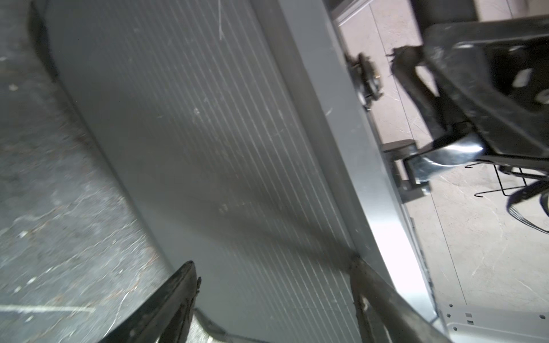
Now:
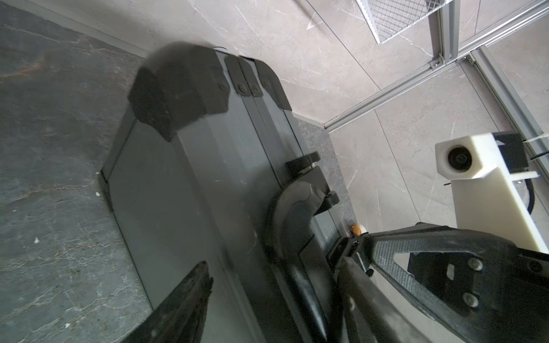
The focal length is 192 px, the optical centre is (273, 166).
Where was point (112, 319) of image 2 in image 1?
[82, 226]
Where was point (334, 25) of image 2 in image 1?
out of view
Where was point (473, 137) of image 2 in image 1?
moved
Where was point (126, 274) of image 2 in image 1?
[87, 181]
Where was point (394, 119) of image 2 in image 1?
[392, 13]
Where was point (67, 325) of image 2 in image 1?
[22, 232]
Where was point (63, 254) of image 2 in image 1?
out of view
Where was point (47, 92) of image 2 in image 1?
out of view
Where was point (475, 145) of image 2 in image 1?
moved
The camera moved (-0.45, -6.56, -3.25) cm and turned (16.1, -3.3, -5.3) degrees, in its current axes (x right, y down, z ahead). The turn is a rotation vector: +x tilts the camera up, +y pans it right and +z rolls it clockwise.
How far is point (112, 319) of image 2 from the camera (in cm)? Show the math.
Same point in image 1: (82, 226)
Lens distortion: small, but non-square pixels can throw off triangulation
Depth ≈ 19.8 cm
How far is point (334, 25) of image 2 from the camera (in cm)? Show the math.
Same point in image 1: out of view, so can't triangulate
Depth ≈ 41.0 cm
